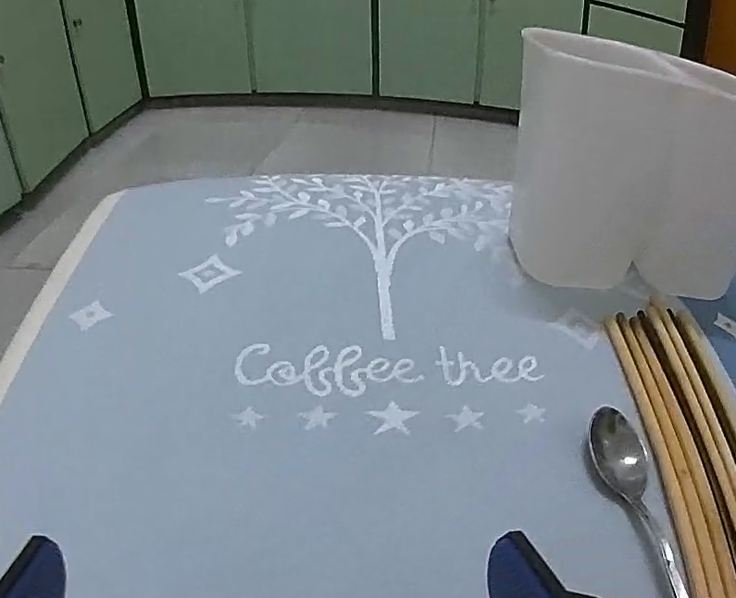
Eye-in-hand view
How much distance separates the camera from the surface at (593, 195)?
Somewhere near 0.258 metres.
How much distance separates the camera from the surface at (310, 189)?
Somewhere near 0.361 metres.
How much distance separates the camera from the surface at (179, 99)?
Somewhere near 2.131 metres.
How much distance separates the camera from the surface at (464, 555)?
Somewhere near 0.170 metres.
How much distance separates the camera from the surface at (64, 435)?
Somewhere near 0.198 metres.
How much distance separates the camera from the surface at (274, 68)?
Somewhere near 2.013 metres.
